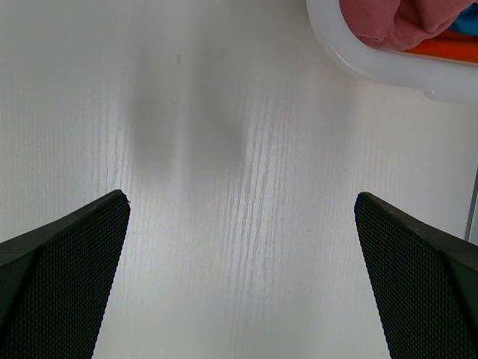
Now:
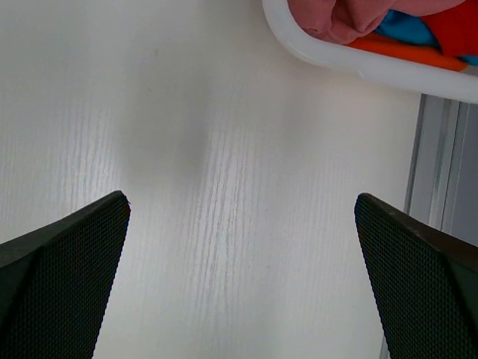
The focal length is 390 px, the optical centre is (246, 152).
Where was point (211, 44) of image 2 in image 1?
[242, 43]
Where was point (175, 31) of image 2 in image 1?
[199, 30]
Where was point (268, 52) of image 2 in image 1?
[308, 49]
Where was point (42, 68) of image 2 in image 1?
[50, 83]
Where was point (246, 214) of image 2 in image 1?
[284, 235]
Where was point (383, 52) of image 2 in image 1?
[455, 53]
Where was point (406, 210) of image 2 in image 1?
[467, 224]
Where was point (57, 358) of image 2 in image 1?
on the gripper
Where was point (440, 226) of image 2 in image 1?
out of view
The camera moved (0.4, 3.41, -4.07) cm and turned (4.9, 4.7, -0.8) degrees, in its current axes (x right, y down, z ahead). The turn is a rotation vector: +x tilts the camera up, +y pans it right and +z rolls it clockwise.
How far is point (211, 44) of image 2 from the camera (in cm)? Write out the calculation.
Same point in image 1: (242, 43)
Lens distortion: small
With the camera's turn undone = (242, 43) rotated by (-4.9, -4.7, 0.8) degrees = (212, 78)
Shift in y = 78 − 44 = 34 px
Pixels from centre = 78 − 152 = -74 px
Depth = (focal length × move down − pixels from centre × move ahead) / shift = (390 × 3.41 − (-74) × (-4.07)) / 34 = (1329.9 − 301.18) / 34 = 1028.72 / 34 = 30.3 cm
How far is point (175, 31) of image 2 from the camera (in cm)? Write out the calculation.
Same point in image 1: (199, 30)
Lens distortion: small
With the camera's turn undone = (199, 30) rotated by (-4.9, -4.7, 0.8) degrees = (169, 64)
Shift in y = 64 − 31 = 33 px
Pixels from centre = 64 − 152 = -88 px
Depth = (focal length × move down − pixels from centre × move ahead) / shift = (390 × 3.41 − (-88) × (-4.07)) / 33 = (1329.9 − 358.16) / 33 = 971.74 / 33 = 29.4 cm
